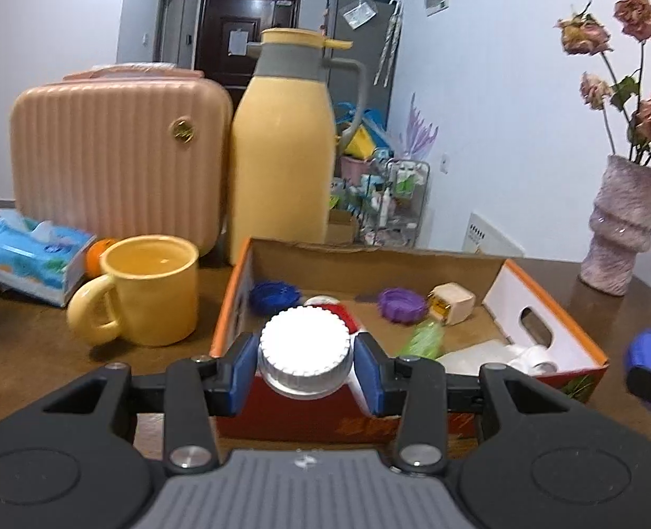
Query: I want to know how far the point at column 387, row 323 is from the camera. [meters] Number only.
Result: 0.437
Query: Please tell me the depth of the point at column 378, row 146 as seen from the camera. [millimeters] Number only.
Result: 2508
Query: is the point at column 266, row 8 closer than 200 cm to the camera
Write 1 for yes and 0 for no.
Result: 0
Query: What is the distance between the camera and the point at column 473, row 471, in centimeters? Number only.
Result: 5.6
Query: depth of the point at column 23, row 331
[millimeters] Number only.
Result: 315
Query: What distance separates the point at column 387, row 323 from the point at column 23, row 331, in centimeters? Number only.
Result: 39.9
